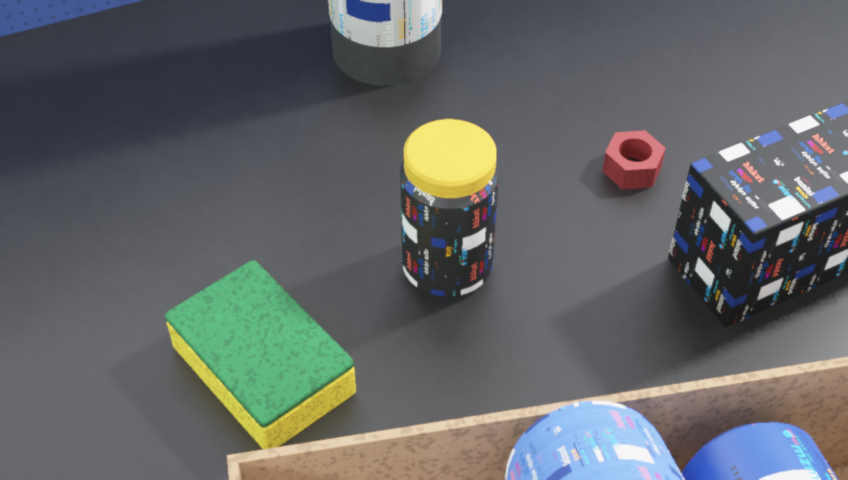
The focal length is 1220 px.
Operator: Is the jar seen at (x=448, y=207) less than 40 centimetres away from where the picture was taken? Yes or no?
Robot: no
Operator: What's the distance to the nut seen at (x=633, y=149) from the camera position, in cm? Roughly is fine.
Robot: 90 centimetres
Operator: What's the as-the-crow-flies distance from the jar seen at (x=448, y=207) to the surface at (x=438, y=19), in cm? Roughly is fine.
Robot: 25 centimetres
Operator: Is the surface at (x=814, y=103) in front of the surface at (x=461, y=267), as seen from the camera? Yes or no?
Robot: no
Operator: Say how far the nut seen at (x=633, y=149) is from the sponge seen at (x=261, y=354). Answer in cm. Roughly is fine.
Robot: 33 centimetres
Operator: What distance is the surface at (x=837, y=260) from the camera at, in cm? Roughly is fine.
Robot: 81 centimetres
